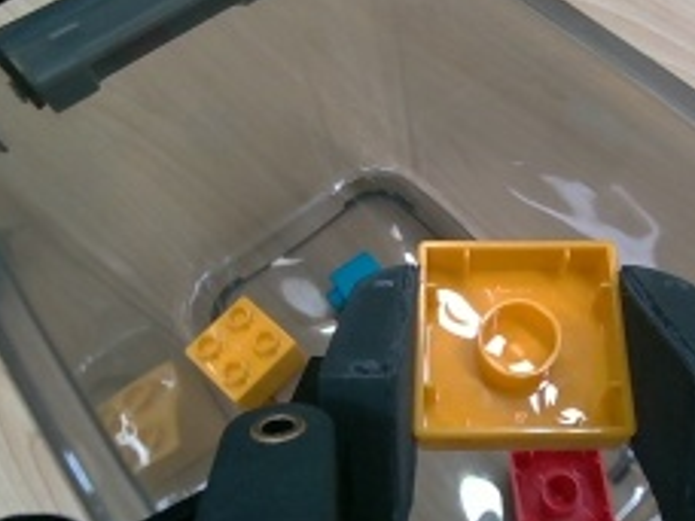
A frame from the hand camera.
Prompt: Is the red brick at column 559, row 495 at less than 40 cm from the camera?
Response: yes

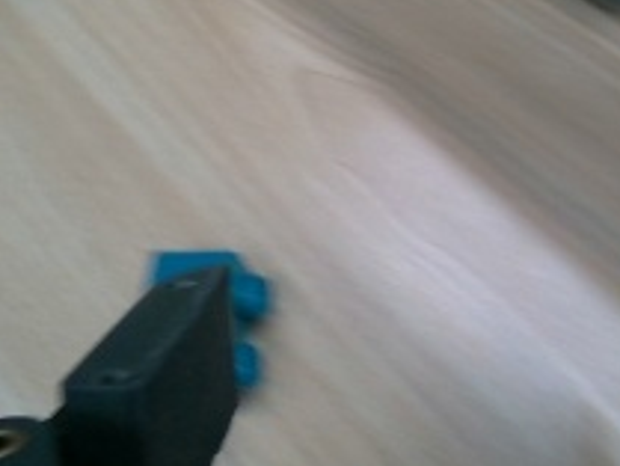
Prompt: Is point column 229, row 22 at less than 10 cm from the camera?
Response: no

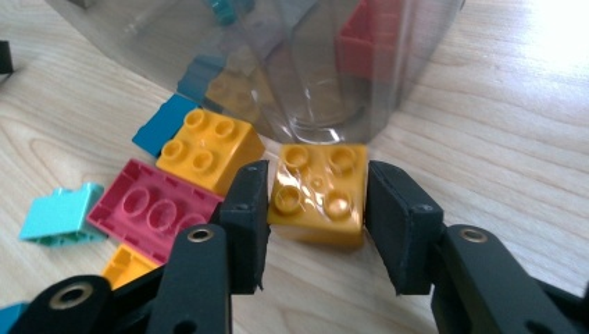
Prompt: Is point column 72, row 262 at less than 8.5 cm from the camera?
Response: no

